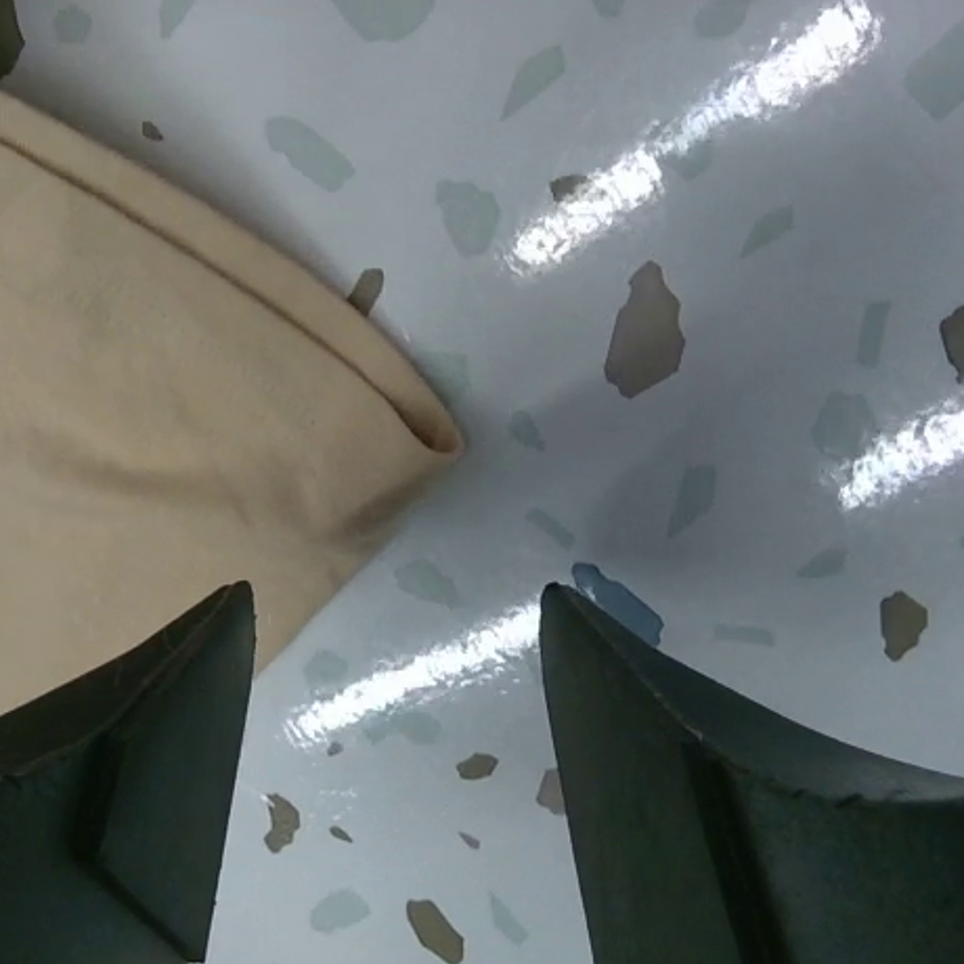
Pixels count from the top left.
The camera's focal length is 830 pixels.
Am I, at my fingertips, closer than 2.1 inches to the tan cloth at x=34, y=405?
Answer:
No
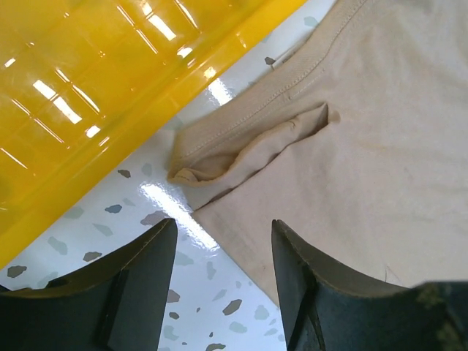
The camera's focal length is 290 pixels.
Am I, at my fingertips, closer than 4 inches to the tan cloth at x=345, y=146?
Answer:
No
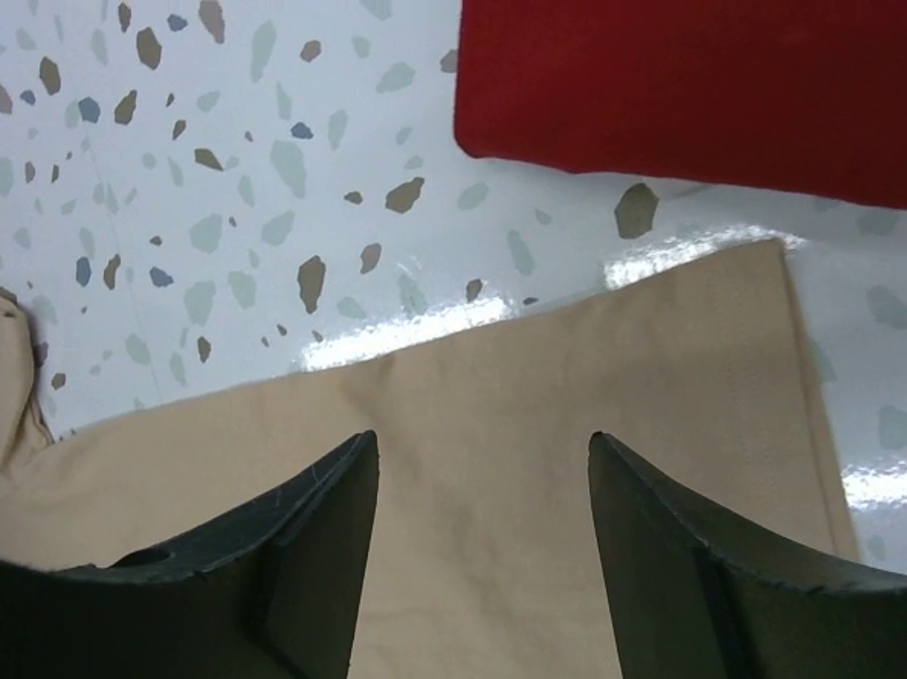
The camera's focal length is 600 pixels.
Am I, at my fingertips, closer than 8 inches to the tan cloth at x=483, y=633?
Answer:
Yes
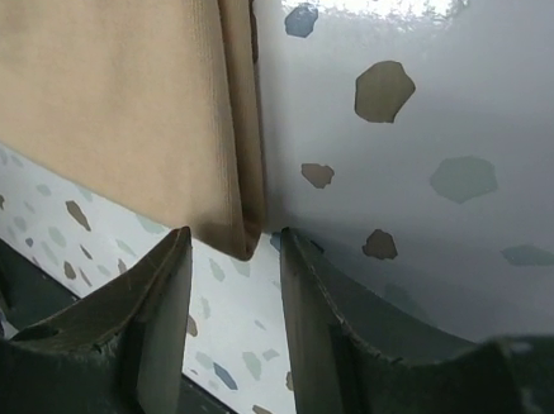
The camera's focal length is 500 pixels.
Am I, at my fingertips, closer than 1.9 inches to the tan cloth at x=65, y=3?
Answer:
No
